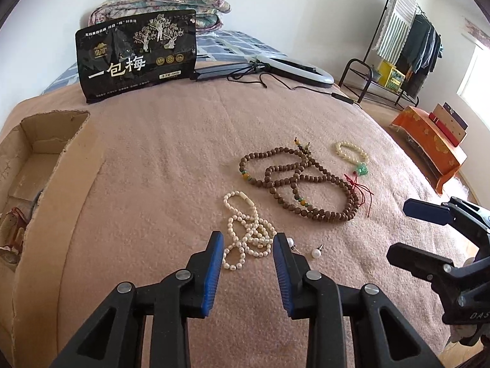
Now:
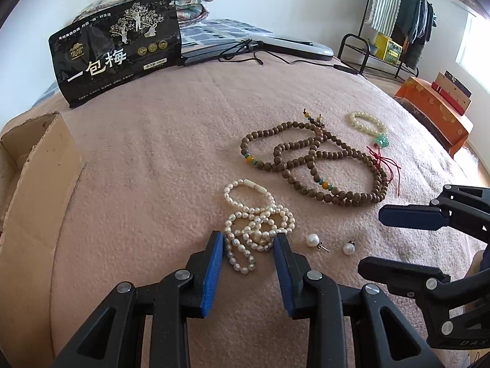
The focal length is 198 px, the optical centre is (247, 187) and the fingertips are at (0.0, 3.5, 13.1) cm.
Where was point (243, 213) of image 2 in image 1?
[238, 216]
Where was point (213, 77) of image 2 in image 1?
[221, 97]
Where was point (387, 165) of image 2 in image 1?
[361, 191]
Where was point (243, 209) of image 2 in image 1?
[238, 213]
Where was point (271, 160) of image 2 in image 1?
[262, 178]
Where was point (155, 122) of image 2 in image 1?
[169, 133]
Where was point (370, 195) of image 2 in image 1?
[339, 214]
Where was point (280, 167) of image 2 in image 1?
[269, 184]
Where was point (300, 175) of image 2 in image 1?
[284, 192]
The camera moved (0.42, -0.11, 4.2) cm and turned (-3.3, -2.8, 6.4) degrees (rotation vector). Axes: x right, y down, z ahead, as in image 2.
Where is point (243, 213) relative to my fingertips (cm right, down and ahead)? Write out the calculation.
Match in image 1: (238, 216)
Lens distortion: small
Corrected for the turn = (238, 216) rotated by (3.3, 2.8, -6.4) degrees = (250, 205)
Parallax in y = 205 - 213 = -8 px, too small to triangulate
Depth by eye ≈ 13.3 cm
Right of the camera = (x - centre x) · depth / focal length = (243 - 247) · 13.3 / 198 = -0.3 cm
Down from the camera = (y - centre y) · depth / focal length = (213 - 187) · 13.3 / 198 = 1.7 cm
Offset = (right, down, depth) - fingertips = (-0.3, 1.7, 13.3) - (0.0, 3.5, 13.1) = (-0.3, -1.8, 0.2) cm
Is that point where the fingertips would close? maybe
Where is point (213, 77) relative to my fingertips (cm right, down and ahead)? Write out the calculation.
Match in image 1: (221, 97)
Lens distortion: too large to triangulate
Depth by eye ≈ 26.8 cm
Right of the camera ≈ -5.2 cm
Down from the camera ≈ -17.0 cm
Offset = (right, down, depth) - fingertips = (-5.2, -17.0, 26.8) - (0.0, 3.5, 13.1) = (-5.2, -20.5, 13.7) cm
Is that point where the fingertips would close? no
